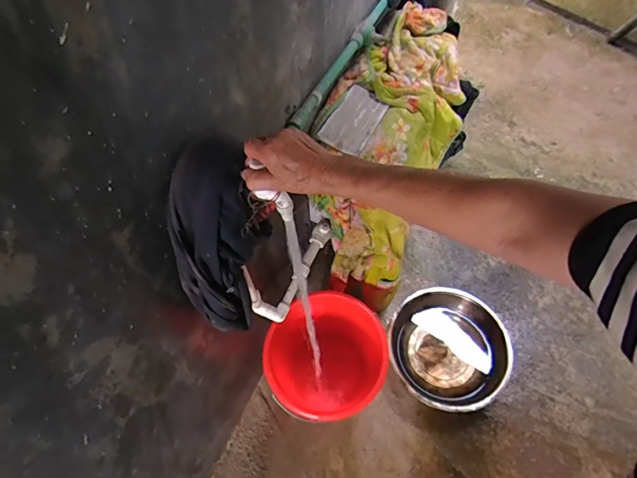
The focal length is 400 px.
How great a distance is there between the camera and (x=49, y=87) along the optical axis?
0.32m

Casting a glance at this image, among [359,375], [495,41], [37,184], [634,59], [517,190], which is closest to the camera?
[517,190]

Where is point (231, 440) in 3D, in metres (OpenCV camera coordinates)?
(-0.255, 0.591, 1.171)

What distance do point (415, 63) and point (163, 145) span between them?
0.71 m

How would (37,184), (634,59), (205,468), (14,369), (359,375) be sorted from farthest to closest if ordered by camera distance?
(634,59) > (359,375) > (205,468) > (14,369) > (37,184)

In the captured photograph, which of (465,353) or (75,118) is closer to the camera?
(75,118)

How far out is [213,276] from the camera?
571 millimetres

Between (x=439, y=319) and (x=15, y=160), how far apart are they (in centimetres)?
117.6

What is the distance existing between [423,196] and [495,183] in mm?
62

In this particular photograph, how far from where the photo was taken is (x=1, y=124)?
0.30 metres

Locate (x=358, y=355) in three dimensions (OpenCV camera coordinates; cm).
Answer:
(11.8, 34.7, 118.9)

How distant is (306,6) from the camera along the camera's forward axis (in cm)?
67.4

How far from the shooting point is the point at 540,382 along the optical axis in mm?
1188

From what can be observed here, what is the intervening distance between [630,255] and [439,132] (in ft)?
3.20

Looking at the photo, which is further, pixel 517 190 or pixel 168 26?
pixel 168 26

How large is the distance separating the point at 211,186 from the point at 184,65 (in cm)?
13.9

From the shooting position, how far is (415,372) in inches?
47.97

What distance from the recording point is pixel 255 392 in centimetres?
123.1

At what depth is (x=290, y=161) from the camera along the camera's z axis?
43.8cm

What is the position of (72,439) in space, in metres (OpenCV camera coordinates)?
(-0.318, 0.259, 0.516)

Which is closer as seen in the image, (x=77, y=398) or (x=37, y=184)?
(x=37, y=184)

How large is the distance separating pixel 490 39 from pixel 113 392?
7.948 ft

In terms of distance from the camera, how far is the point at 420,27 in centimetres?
102.1
